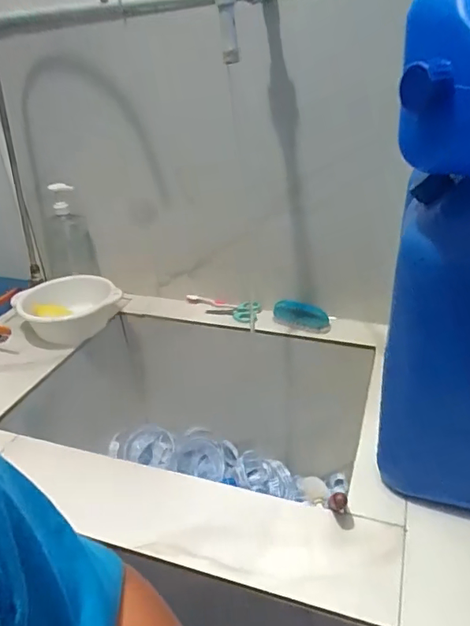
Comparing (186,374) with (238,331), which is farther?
(186,374)

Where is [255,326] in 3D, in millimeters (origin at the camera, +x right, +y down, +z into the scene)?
(44, 28, 1079)

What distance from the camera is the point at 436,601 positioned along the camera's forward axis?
1.730ft

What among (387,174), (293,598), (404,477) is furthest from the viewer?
(387,174)

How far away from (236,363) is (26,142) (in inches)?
30.21

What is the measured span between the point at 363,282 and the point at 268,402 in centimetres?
36.4

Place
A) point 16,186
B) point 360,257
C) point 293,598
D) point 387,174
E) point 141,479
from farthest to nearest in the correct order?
1. point 16,186
2. point 360,257
3. point 387,174
4. point 141,479
5. point 293,598

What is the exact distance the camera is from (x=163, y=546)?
610 mm

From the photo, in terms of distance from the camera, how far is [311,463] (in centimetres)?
121.5

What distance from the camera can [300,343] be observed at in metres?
1.036

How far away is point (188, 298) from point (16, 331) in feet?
1.291

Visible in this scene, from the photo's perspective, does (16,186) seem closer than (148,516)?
No

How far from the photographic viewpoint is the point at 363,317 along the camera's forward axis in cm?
109.4

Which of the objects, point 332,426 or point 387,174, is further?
point 332,426

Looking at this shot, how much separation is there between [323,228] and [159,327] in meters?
0.445

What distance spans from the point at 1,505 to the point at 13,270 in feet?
3.608

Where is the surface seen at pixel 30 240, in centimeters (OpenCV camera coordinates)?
(-47.5, -16.9, 114.6)

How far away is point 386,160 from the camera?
0.927 meters

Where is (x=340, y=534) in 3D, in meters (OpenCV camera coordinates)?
(0.130, 0.275, 0.611)

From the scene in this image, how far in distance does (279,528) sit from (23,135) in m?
1.109

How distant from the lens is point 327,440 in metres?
1.177

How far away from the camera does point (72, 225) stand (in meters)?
1.144

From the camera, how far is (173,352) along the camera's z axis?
1.175 metres
